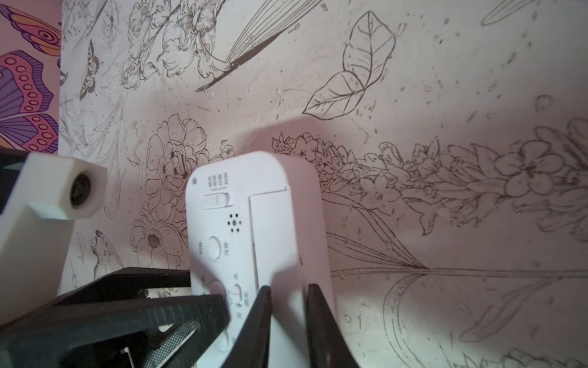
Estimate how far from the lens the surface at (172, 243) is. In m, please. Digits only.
0.21
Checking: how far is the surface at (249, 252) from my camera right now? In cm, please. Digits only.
10
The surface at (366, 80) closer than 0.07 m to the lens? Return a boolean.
False
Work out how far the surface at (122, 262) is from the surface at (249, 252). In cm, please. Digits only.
26
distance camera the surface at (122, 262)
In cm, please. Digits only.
26
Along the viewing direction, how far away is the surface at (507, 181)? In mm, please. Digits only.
93
